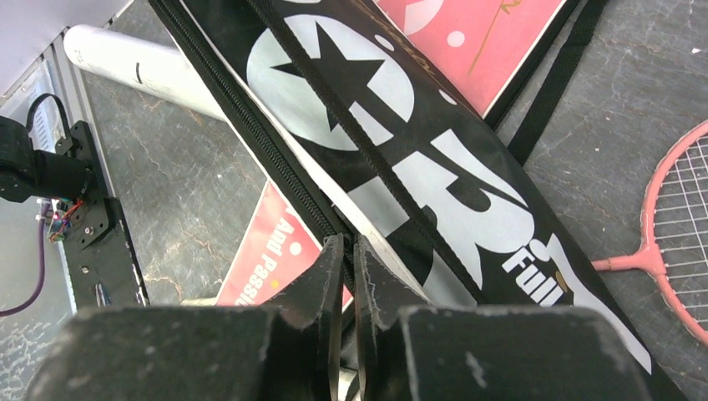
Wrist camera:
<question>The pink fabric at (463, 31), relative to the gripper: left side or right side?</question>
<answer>right</answer>
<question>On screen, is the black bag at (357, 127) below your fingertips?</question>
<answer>nope</answer>
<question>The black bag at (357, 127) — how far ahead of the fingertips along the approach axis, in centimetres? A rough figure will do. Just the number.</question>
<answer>6</answer>
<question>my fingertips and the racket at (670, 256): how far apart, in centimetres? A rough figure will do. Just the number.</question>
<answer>24</answer>
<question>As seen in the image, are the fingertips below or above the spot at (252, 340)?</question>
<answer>above</answer>
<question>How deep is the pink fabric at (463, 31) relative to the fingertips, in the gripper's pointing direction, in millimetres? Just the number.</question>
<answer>248</answer>
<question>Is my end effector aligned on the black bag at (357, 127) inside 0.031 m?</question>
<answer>yep</answer>
